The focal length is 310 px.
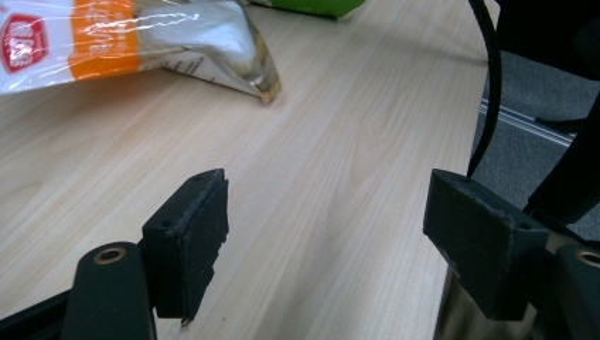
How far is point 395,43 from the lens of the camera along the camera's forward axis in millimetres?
306

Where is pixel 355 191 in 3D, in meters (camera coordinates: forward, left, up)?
(0.200, -0.037, -0.015)

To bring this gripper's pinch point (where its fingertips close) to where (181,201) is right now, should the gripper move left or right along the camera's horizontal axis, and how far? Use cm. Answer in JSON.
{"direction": "left", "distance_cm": 4.1}

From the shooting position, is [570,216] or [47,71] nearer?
[47,71]

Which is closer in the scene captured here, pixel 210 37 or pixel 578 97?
pixel 210 37

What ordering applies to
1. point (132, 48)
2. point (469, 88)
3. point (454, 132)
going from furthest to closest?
point (469, 88) → point (454, 132) → point (132, 48)

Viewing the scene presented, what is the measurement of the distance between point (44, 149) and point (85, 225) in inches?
2.65

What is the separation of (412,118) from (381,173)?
66 millimetres

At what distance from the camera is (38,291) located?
0.149 metres

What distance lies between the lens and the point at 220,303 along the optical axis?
6.06 inches

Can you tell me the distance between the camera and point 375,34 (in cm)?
30.9

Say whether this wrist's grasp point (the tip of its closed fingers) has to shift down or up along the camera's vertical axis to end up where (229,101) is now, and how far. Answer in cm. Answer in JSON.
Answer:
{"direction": "up", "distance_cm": 5.9}

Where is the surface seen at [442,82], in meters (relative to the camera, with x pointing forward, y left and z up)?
(0.276, -0.130, 0.078)

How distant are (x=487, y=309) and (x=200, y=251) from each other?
7.1cm

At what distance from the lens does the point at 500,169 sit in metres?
1.056

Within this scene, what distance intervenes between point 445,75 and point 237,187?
0.219m

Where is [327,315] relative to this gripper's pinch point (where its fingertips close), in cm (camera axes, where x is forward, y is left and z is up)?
(4.3, -0.4, -6.8)

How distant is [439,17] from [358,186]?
26.0 cm

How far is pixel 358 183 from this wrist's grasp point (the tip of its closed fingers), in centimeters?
9.6

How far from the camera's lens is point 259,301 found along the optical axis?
156 mm

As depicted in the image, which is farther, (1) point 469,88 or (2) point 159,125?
(1) point 469,88

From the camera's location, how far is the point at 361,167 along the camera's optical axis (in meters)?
0.212

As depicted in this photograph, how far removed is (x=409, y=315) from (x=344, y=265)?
0.041 metres

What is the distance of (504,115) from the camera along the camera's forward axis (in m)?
1.217

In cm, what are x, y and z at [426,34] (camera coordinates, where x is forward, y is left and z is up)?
(32.1, -13.5, 14.2)

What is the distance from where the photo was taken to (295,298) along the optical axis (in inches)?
6.25

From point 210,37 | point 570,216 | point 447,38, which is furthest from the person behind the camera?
point 570,216
